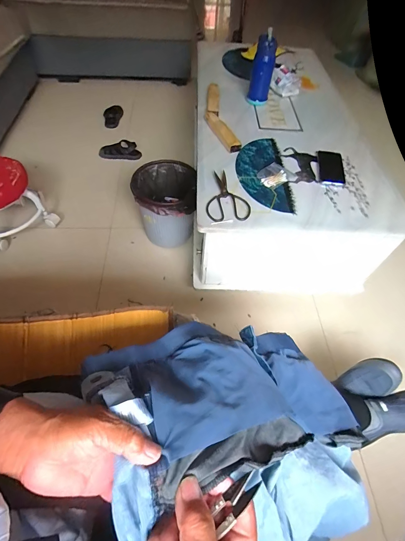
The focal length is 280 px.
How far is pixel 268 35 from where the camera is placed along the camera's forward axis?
36.94 inches

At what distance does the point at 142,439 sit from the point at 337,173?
2.925 feet

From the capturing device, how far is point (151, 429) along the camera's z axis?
0.299 metres

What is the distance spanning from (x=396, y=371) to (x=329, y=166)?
61.1 cm

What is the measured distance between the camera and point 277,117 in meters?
1.090

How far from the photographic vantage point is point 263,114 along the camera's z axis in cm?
109.2

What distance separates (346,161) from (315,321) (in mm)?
553

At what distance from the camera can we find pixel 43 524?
315 millimetres

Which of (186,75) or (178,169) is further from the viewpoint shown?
(186,75)

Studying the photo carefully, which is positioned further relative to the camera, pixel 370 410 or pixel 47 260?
pixel 47 260

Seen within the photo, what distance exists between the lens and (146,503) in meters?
0.256

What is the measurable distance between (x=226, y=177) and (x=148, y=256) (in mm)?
478

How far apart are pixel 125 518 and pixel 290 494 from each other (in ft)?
0.845

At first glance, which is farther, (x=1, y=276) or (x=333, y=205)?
(x=1, y=276)

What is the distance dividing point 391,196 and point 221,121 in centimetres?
59.1

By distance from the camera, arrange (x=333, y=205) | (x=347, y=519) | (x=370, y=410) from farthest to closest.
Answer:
(x=333, y=205) > (x=370, y=410) > (x=347, y=519)

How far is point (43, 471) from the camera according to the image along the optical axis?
26.1 centimetres

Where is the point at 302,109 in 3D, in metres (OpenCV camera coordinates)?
(0.401, -0.647, 1.126)

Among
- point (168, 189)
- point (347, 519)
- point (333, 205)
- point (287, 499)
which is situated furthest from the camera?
point (168, 189)

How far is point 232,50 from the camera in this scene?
4.736 feet

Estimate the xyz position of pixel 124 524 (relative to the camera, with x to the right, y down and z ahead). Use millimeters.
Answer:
(-71, 230, 253)

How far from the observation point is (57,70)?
6.372ft

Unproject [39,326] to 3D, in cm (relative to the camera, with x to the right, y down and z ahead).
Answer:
(-29.6, 10.1, 50.8)
